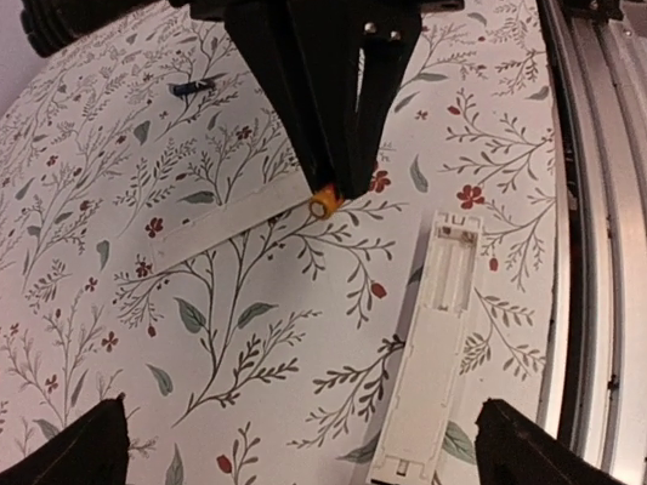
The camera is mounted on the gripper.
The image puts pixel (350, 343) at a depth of 22.5 centimetres.
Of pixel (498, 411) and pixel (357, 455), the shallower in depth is pixel (498, 411).
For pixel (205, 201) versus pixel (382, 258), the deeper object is pixel (205, 201).
